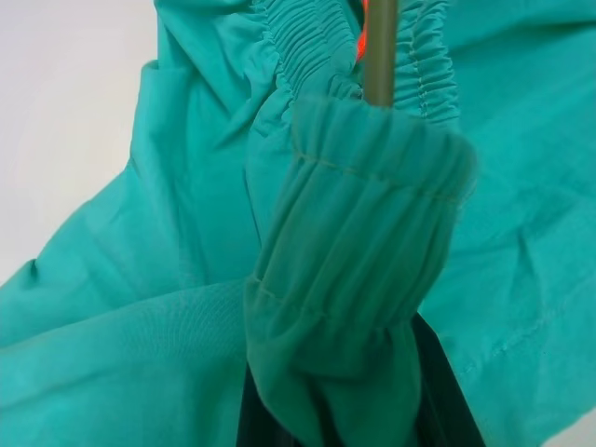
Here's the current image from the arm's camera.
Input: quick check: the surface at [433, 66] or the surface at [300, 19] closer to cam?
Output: surface at [433, 66]
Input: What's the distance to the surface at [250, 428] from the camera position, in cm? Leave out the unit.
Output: 5.6
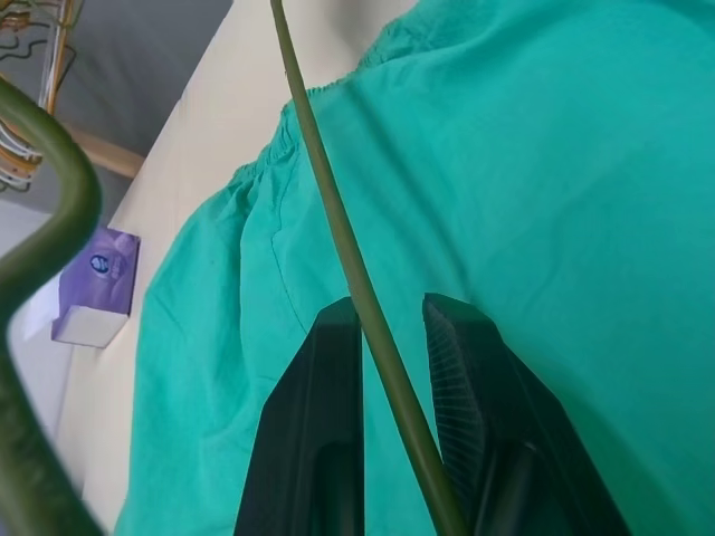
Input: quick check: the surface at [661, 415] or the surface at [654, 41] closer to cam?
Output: surface at [661, 415]
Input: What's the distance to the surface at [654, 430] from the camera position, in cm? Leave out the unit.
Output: 10.0
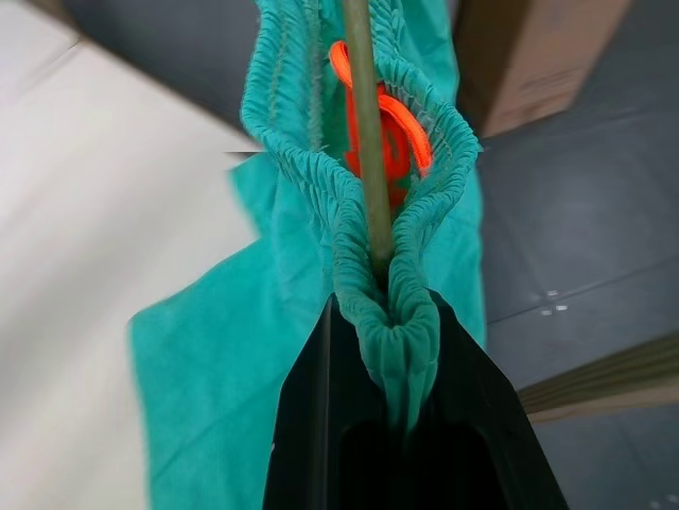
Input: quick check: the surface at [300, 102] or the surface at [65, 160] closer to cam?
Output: surface at [300, 102]
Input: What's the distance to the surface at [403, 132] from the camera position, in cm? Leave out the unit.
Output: 11.1
